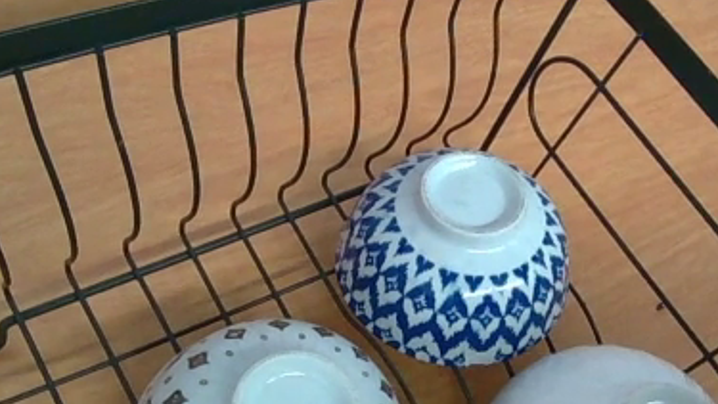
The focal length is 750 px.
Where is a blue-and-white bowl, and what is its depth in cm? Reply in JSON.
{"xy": [454, 240], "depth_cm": 32.4}
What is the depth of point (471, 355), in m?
0.340
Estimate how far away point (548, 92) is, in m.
0.509
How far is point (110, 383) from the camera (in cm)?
34.0
